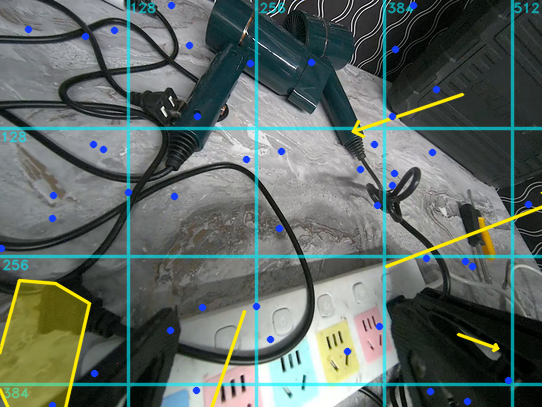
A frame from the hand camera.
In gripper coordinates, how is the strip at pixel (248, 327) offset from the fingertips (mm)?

left: 26 mm, then down: 59 mm, then forward: 37 mm

